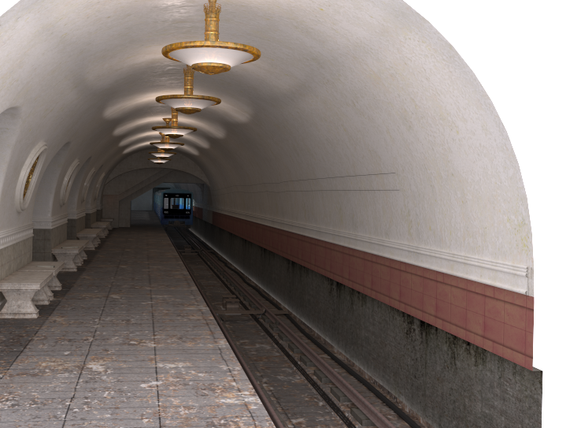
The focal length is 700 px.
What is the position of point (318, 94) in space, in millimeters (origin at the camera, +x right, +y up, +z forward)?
(493, 1764, 10371)

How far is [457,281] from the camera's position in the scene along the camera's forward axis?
8031mm

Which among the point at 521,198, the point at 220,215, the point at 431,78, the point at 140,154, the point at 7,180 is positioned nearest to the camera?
the point at 521,198

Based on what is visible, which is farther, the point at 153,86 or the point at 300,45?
the point at 153,86

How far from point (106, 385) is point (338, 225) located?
689 cm

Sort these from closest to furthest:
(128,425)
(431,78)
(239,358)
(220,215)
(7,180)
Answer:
(128,425) < (431,78) < (7,180) < (239,358) < (220,215)

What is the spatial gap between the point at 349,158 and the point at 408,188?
2.17 m

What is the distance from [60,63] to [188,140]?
59.7ft

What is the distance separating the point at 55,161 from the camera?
594 inches

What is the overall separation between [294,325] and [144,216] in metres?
39.5

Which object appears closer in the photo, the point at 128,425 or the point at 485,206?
the point at 128,425

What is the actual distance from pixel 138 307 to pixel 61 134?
374cm

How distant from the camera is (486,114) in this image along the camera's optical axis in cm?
659

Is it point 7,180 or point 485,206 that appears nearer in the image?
point 485,206

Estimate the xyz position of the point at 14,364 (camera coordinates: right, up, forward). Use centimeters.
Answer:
(-285, -159, 722)

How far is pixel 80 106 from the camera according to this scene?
11935 mm

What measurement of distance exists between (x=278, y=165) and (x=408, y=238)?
7.60m

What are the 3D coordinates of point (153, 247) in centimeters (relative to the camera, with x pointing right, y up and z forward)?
(-443, -112, 2342)

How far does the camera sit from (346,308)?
41.3 feet

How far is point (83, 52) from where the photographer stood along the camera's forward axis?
8.51 metres

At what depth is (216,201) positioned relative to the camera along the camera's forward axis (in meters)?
33.3

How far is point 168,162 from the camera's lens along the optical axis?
34.3 metres

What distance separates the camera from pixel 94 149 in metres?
19.5
